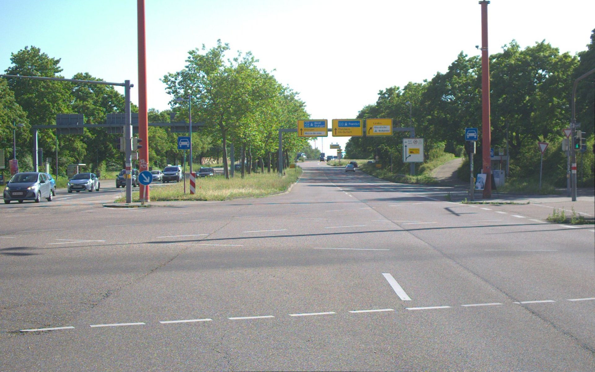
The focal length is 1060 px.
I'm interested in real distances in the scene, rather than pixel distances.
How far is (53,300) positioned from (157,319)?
2.02 m

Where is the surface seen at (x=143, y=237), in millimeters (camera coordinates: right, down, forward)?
(-3320, 1202, 23128)

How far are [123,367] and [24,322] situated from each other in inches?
109

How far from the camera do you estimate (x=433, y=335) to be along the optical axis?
10.1 metres

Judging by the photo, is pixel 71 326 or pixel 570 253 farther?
pixel 570 253

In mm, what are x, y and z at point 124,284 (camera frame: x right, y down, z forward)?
(-2298, 1361, 14262)

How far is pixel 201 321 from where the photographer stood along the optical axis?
10816mm

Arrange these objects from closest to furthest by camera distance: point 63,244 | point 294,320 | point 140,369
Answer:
point 140,369
point 294,320
point 63,244

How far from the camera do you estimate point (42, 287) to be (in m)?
13.8

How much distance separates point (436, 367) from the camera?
27.8 ft

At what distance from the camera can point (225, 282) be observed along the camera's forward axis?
14277 mm

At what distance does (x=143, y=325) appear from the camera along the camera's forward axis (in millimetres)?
10657

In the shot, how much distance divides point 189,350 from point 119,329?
1.44 m

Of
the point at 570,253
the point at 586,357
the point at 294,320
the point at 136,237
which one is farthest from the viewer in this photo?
the point at 136,237

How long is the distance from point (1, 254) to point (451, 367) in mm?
12192

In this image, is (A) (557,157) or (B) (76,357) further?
(A) (557,157)

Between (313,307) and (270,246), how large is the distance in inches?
339

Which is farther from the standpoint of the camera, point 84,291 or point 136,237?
point 136,237

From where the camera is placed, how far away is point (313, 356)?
8.95 m

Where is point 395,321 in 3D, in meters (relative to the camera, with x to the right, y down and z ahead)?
(1.04, 1.44, 11.02)

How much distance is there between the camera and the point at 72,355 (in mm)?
8957

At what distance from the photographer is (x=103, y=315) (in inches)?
451

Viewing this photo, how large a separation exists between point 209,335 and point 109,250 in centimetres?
1003
